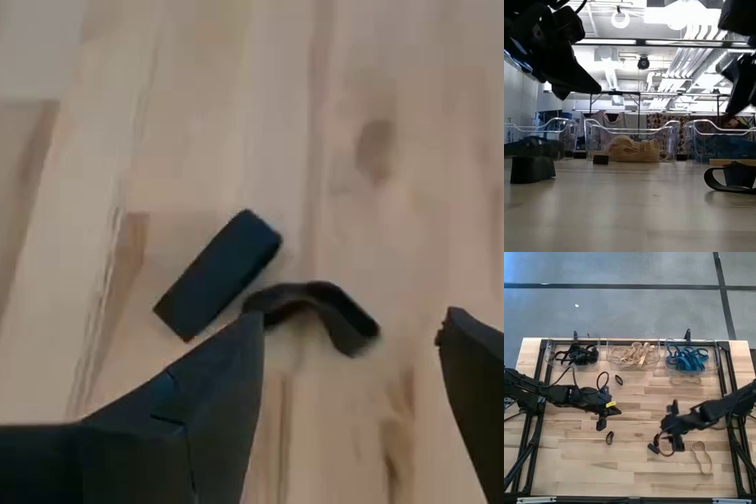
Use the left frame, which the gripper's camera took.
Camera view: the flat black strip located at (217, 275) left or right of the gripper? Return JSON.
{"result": "left"}
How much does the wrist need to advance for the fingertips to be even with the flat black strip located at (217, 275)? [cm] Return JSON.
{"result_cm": 6.7}
